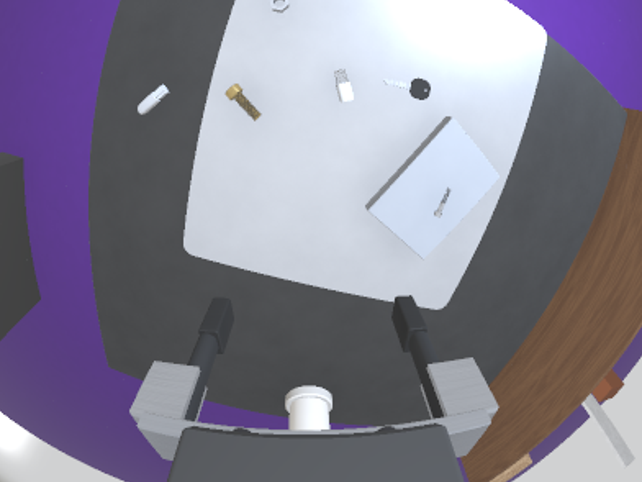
(1) So which is further, the plug located at <343, 86> or the box located at <429, 186>?
Solution: The box.
(2) The bolt located at <243, 100> closer than 70 cm to the lens? Write 1 for yes and 0 for no.
Solution: 1
(3) Can you tell me which is farther away, the spot at <479, 27> or the spot at <470, 287>?
Solution: The spot at <470, 287>.
(4) Could you estimate how far the key located at <413, 87> is from the camera (cm)?
Solution: 30.6 cm.
(5) How do the spot at <490, 310> and the spot at <390, 227> compare, which is closer to the camera?
Solution: The spot at <390, 227>.
(6) How far from the box located at <429, 186> is the plug located at <343, 86> (cm)?
Solution: 15.4 cm.
(7) Tell me the distance between the key located at <413, 87> and the bolt located at <243, 100>. In cm, please.
Solution: 19.4 cm.
